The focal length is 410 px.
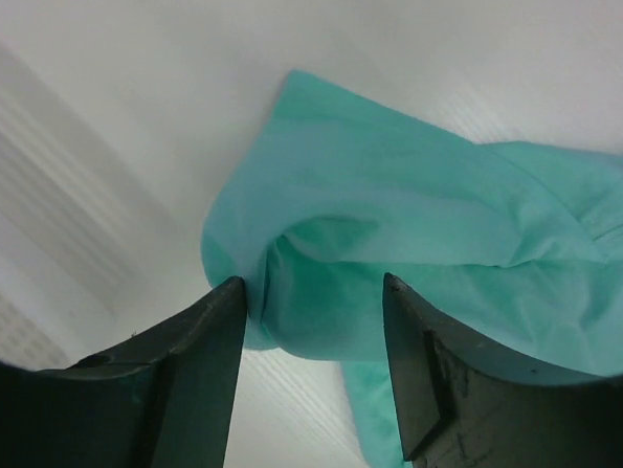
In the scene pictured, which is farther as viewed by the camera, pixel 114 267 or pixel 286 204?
pixel 114 267

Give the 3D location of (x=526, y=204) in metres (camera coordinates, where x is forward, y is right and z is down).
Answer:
(0.287, 0.151, -0.021)

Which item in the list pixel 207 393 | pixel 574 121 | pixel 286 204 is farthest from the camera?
pixel 574 121

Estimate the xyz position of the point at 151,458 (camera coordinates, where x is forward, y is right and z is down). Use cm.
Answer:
(6.6, -2.6, 3.7)

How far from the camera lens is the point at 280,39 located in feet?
0.921

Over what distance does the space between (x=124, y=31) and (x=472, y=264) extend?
29.1 cm

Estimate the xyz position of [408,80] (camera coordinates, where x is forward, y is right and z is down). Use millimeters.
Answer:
(285, 68, -108)

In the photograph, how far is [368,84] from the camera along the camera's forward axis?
0.285m

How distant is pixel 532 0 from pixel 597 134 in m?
0.104

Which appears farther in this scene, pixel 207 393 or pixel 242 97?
pixel 242 97

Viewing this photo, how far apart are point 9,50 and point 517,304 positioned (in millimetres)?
398

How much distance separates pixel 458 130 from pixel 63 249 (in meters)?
0.301

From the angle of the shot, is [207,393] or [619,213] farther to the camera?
[619,213]

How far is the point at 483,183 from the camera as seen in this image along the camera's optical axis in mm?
284

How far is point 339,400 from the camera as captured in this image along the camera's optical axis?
0.319 m

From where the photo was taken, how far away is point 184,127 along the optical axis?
0.289 metres

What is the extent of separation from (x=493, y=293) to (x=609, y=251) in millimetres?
98

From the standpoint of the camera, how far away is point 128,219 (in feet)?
0.978

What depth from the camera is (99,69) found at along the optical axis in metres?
0.283

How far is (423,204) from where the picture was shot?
0.276m

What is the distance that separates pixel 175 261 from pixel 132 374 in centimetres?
25.0

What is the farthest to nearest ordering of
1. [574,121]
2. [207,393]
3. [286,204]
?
[574,121] > [286,204] > [207,393]

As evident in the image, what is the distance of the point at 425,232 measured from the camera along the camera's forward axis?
27.6cm
